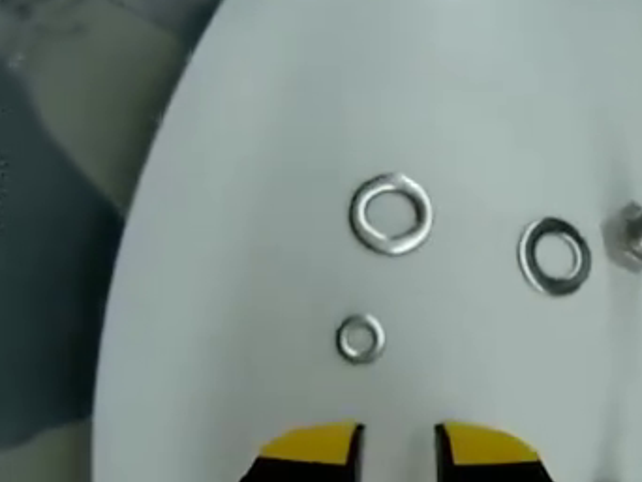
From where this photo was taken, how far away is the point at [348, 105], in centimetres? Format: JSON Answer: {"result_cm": 18.6}
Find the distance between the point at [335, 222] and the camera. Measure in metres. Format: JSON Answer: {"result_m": 0.168}
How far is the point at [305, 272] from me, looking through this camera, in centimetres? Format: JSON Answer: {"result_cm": 16.2}
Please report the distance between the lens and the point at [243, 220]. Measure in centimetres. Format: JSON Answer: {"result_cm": 17.3}
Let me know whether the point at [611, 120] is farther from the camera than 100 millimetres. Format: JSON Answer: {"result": true}
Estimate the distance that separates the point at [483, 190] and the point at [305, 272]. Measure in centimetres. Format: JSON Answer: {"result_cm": 8.6}
